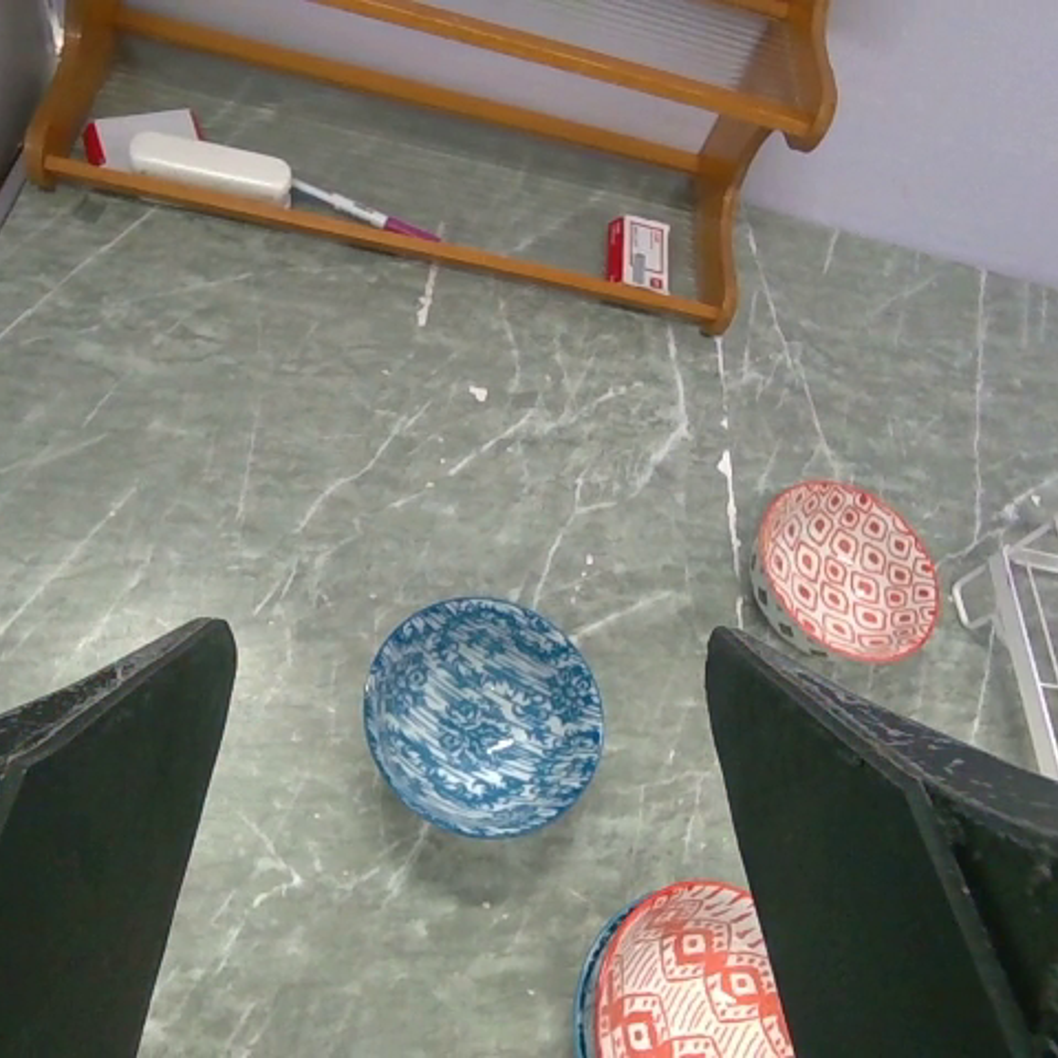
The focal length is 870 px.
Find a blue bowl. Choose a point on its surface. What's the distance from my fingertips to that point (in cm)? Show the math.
Where the fingertips would meet: pixel (480, 643), depth ≈ 14.9 cm
Blue bowl: pixel (483, 706), depth ≈ 46.3 cm
Ahead = object depth - fingertip depth = 46.3 - 14.9 = 31.4 cm
Right of the fingertips ≈ 0.4 cm
Down from the fingertips ≈ 7.3 cm
Straight-line distance = √(ahead² + right² + down²) = √(31.4² + 0.4² + 7.3²) = 32.2 cm
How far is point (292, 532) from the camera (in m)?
0.498
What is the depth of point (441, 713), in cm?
45.6
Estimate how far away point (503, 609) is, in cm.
44.4
